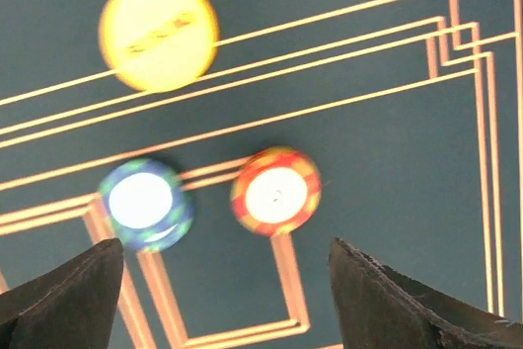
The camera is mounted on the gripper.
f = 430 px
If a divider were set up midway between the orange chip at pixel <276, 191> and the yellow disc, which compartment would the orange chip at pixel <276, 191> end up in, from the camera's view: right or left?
right
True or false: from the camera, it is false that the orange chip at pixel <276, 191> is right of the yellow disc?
false
